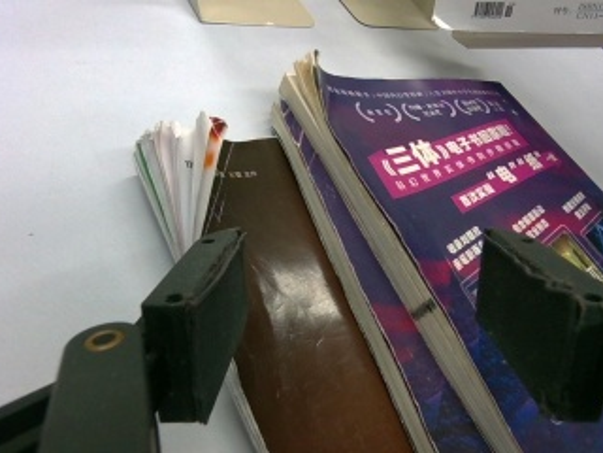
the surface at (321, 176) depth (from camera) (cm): 18
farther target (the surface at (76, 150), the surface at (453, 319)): surface at (76, 150)
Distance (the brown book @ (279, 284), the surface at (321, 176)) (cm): 5
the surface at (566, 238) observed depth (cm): 20
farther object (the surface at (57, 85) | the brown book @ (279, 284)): surface at (57, 85)
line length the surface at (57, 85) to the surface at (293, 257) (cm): 13
